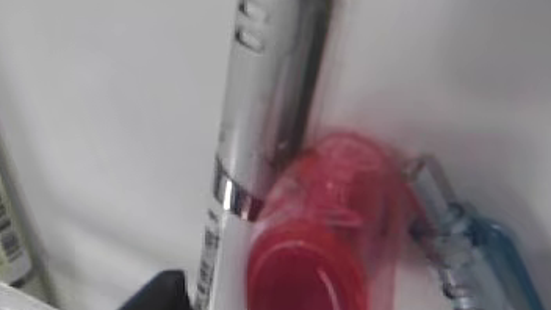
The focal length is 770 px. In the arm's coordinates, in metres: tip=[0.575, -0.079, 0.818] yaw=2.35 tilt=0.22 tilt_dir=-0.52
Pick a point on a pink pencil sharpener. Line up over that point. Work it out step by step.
Pink pencil sharpener: at (321, 281)
Where the gripper would land: (371, 289)
Gap right in the picture: about -0.006 m
Gap up in the picture: about 0.006 m
Picture right, in the arm's axes = (cos(yaw), sin(yaw)) = (cos(2.35), sin(2.35)) = (-0.703, 0.711)
Picture up, in the arm's axes = (-sin(yaw), cos(yaw)) = (-0.711, -0.703)
Move = gap right * picture right + gap up * picture up = -0.006 * (-0.703, 0.711) + 0.006 * (-0.711, -0.703) = (0.000, -0.008) m
Goal = tip + move = (0.575, -0.079) + (0.000, -0.008) = (0.575, -0.087) m
Distance to move = sqrt(0.000^2 + (-0.008)^2) = 0.008 m
Lined up before moving (within 0.02 m)? 0.008 < 0.02, so yes
